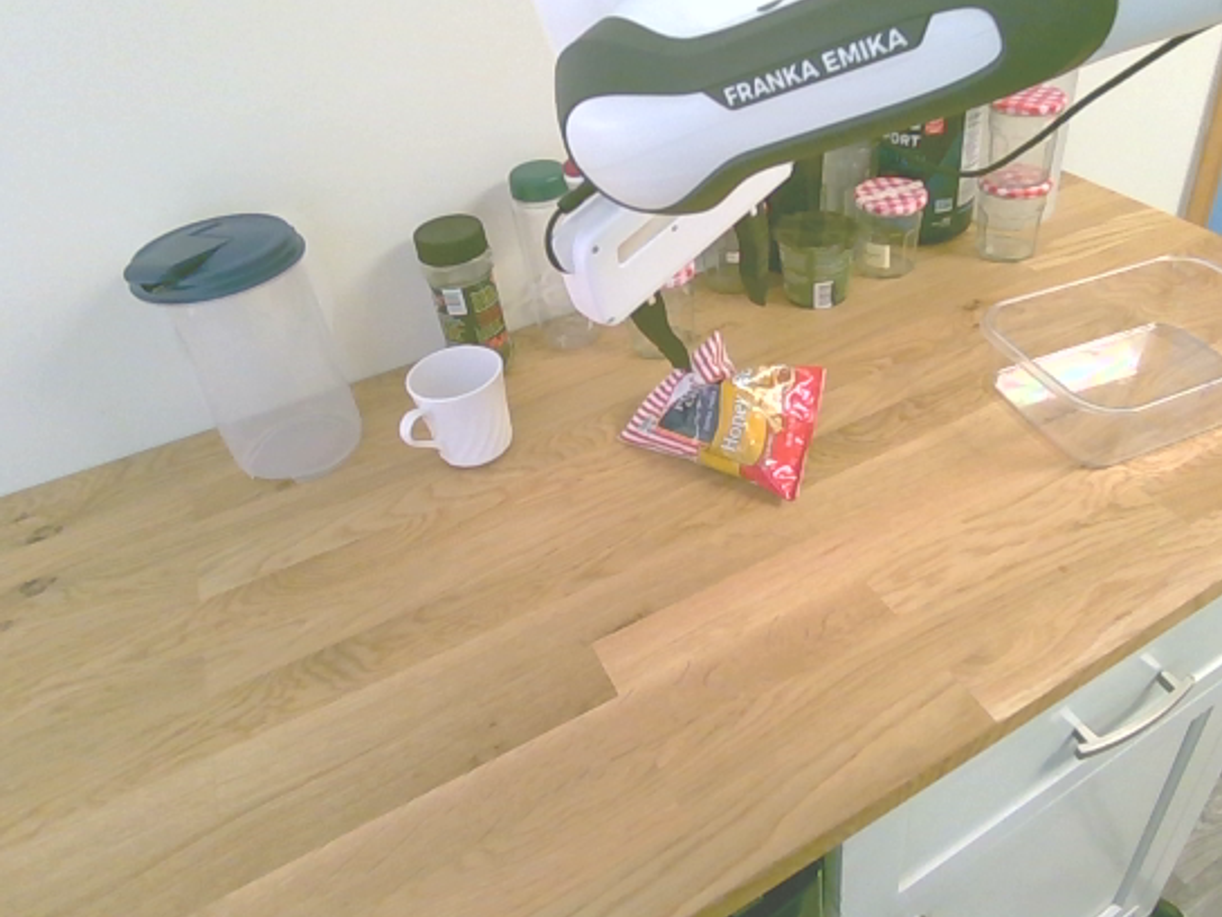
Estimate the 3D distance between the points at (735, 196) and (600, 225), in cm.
12.0
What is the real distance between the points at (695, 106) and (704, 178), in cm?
3.6
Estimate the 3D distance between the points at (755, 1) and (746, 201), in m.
0.230
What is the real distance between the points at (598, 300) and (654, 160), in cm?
19.4
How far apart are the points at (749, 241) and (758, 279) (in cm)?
3.9
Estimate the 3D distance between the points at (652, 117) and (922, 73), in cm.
12.1
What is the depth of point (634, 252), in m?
0.591
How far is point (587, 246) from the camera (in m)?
0.561
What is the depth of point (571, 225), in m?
0.562
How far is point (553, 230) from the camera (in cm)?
55.5
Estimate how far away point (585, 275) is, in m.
0.572
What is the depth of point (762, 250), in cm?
69.7
